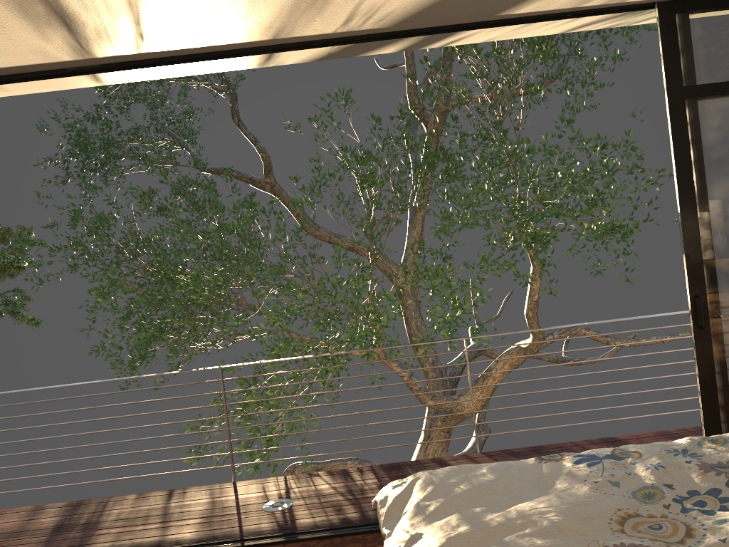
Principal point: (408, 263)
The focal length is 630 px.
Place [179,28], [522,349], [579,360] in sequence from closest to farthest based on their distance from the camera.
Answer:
[179,28], [522,349], [579,360]

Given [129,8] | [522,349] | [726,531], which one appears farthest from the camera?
[522,349]

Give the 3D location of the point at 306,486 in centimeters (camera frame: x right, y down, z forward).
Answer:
(-64, 139, 393)

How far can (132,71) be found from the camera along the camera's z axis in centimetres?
347

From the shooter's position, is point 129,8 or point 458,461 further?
point 458,461

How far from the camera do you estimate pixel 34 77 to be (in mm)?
3198

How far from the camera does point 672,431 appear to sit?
4139 millimetres

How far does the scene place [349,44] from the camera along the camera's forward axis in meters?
3.38

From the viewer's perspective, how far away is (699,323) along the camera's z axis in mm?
3171

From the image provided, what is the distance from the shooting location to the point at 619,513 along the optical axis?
1.75 metres

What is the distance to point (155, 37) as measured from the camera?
2.68 metres

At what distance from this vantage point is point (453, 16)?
115 inches

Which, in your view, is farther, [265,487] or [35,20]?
[265,487]

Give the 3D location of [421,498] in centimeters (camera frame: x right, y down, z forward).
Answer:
(4, 76, 204)

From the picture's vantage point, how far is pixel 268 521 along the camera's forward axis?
3.45 m

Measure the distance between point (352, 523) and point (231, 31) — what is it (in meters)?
2.48

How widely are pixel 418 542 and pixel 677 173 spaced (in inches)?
89.7

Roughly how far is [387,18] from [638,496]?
2.17m

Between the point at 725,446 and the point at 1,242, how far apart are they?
77.0 feet

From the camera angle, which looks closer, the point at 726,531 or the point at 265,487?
the point at 726,531

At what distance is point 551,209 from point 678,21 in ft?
14.7

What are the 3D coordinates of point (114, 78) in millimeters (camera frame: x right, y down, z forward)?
(-1712, -1079, 3662)

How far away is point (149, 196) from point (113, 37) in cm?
693
